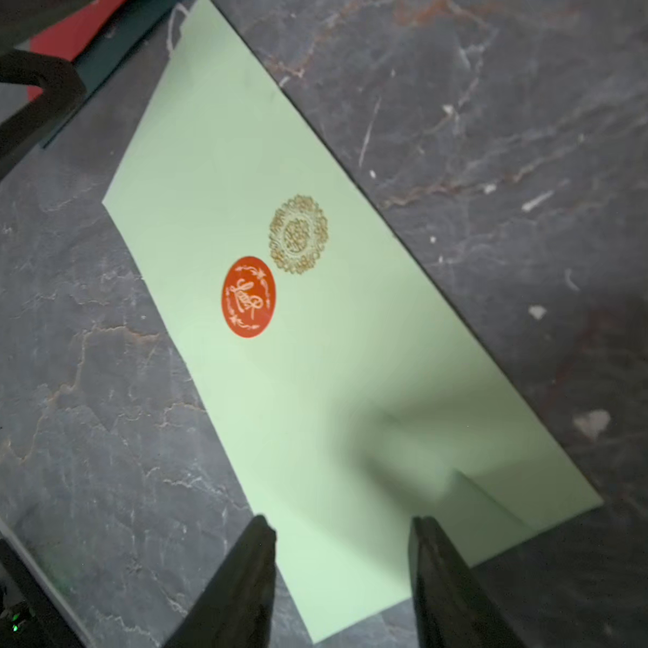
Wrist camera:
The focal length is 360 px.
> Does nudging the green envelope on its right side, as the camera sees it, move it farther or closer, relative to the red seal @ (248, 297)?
Closer
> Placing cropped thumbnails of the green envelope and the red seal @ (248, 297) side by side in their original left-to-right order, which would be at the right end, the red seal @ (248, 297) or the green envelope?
The green envelope
